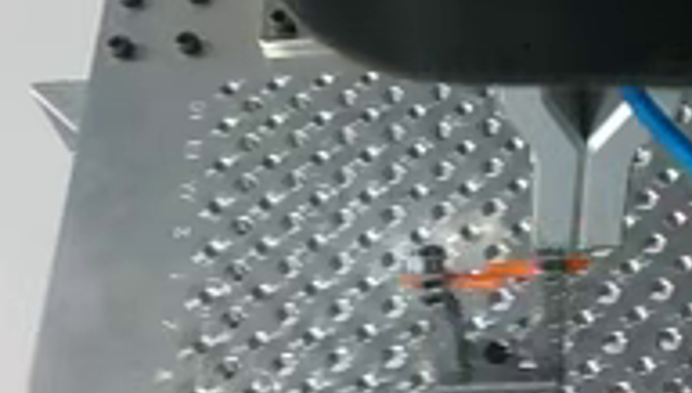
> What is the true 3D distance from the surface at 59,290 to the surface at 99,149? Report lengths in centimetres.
6.5 cm.
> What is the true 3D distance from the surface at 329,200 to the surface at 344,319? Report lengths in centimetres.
5.3 cm.
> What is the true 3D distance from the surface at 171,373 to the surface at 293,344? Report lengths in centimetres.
4.5 cm.
